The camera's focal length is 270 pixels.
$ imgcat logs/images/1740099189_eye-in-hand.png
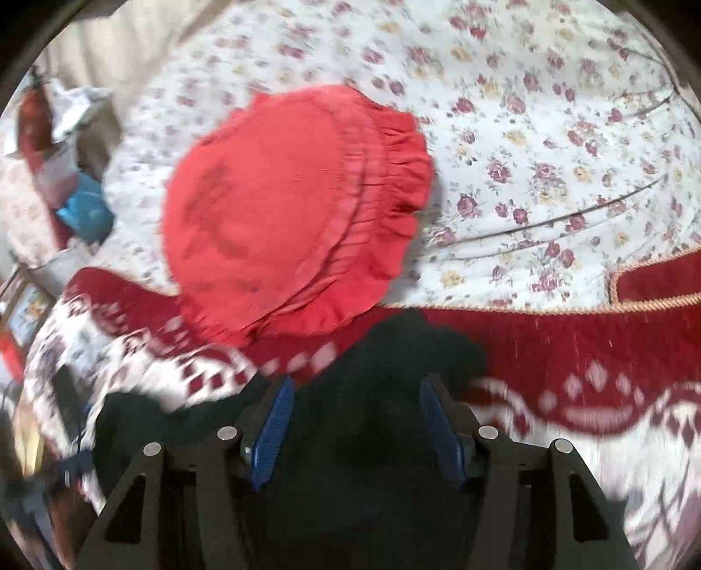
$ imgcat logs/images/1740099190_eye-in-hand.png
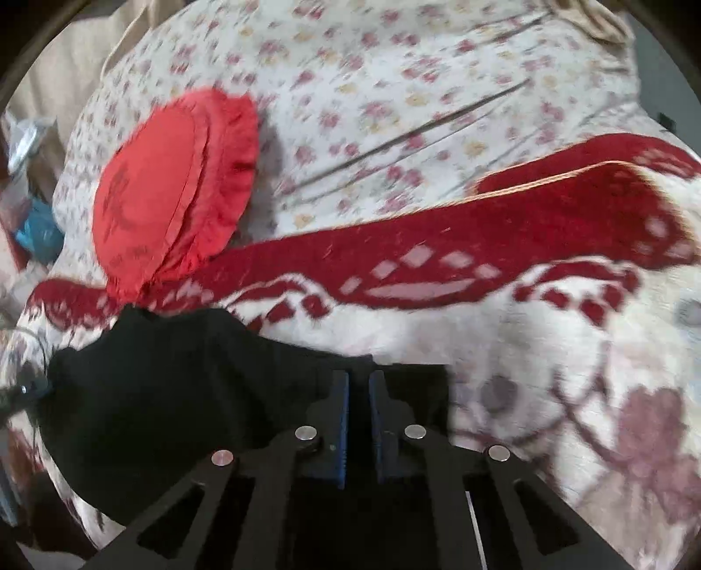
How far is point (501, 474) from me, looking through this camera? 56 mm
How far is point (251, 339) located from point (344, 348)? 60 mm
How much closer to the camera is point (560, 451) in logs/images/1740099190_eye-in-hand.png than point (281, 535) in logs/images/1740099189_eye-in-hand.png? 27 mm
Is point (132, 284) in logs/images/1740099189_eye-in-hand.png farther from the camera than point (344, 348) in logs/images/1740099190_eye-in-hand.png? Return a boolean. true
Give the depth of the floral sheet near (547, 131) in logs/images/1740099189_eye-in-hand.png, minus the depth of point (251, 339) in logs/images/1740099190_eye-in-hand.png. 60 mm
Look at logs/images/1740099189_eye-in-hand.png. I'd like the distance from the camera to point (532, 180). 246 mm
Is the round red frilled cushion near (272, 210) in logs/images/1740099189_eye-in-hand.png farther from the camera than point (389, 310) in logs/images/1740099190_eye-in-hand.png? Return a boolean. true
